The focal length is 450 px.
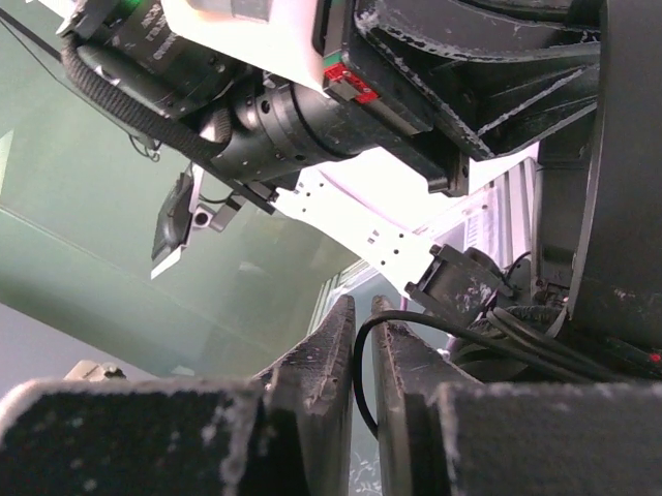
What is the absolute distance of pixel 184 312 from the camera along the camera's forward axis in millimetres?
1716

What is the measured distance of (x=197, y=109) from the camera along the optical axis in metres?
0.210

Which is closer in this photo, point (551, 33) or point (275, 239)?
point (551, 33)

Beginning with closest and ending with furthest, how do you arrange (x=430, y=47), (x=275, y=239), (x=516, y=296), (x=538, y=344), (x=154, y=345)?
1. (x=538, y=344)
2. (x=430, y=47)
3. (x=516, y=296)
4. (x=275, y=239)
5. (x=154, y=345)

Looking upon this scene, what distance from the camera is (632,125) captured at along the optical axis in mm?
80

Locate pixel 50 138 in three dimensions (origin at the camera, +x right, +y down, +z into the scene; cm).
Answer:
(-82.5, -32.2, 136.8)

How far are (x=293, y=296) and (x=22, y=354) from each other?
3.327 ft

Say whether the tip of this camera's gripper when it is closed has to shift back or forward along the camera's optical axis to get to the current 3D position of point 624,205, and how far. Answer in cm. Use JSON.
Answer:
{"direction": "back", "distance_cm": 6.8}

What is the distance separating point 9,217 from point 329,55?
1.749 metres

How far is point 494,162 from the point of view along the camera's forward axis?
0.713 m

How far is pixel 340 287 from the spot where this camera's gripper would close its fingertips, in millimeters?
856

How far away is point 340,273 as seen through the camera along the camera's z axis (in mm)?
1051

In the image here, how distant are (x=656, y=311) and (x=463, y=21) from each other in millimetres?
106

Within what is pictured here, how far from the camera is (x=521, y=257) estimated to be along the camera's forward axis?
52.1 cm

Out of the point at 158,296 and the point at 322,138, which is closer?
the point at 322,138

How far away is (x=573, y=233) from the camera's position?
0.210 meters

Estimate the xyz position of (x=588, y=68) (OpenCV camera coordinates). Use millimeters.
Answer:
(95, -66, 156)

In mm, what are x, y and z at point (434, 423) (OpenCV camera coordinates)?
(8, 13, 32)

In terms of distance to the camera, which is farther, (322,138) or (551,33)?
(322,138)

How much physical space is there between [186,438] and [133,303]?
183.5cm

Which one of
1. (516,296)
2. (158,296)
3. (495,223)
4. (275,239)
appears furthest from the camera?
(158,296)

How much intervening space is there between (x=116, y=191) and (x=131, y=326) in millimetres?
601

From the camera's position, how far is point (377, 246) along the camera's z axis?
1.547 feet

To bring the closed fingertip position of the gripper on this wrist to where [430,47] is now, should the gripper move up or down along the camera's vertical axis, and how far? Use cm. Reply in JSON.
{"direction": "up", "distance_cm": 8.1}

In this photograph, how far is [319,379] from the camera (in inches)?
3.05

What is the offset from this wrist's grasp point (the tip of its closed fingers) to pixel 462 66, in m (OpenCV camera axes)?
(0.039, -0.087, 0.015)

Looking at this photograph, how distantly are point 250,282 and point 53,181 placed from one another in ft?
2.255
